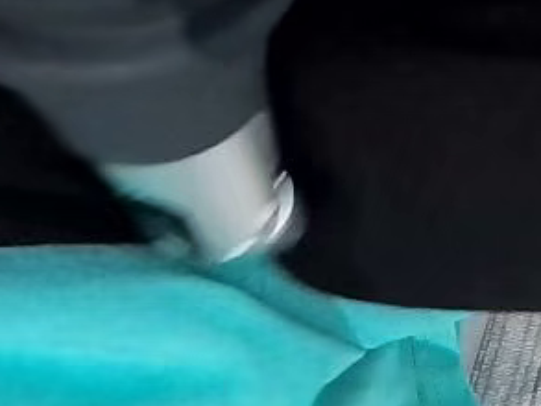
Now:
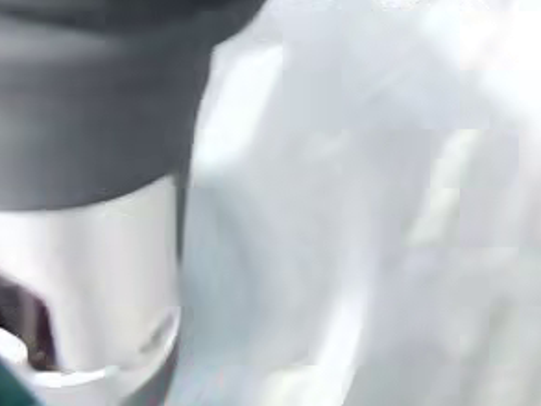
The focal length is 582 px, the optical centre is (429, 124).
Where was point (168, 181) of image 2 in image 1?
on the gripper
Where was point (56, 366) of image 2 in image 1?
on the gripper
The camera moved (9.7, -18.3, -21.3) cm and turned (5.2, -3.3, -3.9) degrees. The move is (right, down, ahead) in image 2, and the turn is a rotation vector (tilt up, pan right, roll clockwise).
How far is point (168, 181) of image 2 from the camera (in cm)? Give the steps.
Match in image 1: it moves with the camera, so can't triangulate
Depth: about 7.5 cm
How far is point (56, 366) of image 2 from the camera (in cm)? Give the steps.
Match in image 1: it moves with the camera, so can't triangulate
Depth: about 8.2 cm
